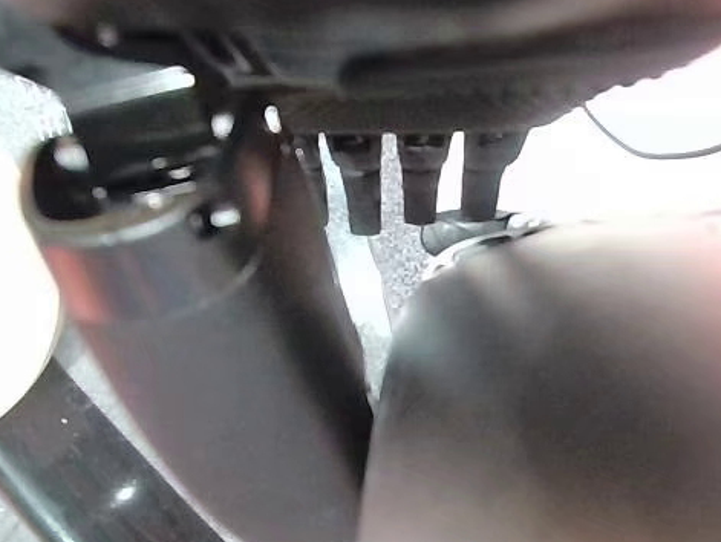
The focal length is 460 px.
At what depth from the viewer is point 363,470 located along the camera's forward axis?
9.3 centimetres

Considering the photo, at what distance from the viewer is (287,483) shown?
8.3 centimetres

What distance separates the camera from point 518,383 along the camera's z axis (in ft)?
0.279

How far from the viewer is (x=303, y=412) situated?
0.250 ft

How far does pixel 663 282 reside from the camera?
9.4 cm

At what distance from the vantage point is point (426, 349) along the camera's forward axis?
99 millimetres

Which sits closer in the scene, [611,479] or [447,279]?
[611,479]

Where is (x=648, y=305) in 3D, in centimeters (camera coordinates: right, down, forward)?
(5.6, 0.7, 9.0)

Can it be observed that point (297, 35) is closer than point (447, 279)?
Yes

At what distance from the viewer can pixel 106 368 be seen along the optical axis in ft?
0.215

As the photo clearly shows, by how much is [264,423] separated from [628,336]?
0.067 meters

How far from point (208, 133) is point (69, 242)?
1.9 centimetres

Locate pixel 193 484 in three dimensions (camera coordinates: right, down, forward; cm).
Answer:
(-2.8, 3.6, 8.0)

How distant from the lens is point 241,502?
84 mm

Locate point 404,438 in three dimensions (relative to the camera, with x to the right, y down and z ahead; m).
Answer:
(0.008, 0.031, 0.086)

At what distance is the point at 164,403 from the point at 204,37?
1.91 inches

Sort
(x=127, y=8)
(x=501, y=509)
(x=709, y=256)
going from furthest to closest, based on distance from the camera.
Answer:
(x=709, y=256)
(x=501, y=509)
(x=127, y=8)

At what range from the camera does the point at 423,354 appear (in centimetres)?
9.9

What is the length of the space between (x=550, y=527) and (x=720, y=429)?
2.9 centimetres

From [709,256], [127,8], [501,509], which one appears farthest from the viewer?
[709,256]

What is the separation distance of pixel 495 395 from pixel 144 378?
58mm

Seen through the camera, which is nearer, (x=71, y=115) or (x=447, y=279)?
(x=71, y=115)
